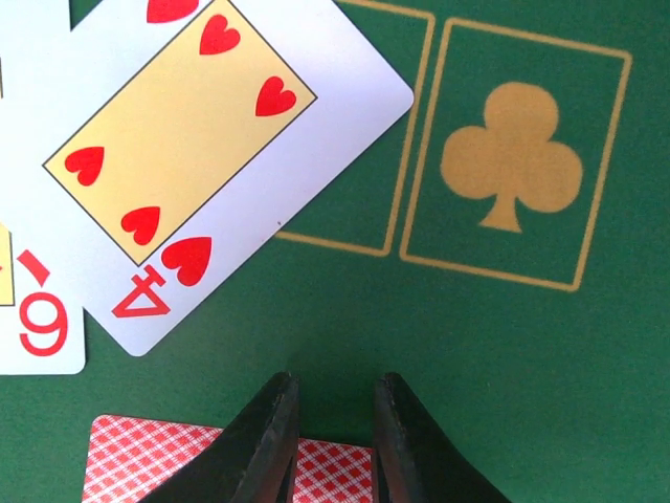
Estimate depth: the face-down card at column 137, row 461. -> 97 mm
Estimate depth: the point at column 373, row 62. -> 91 mm
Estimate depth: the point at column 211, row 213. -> 93 mm
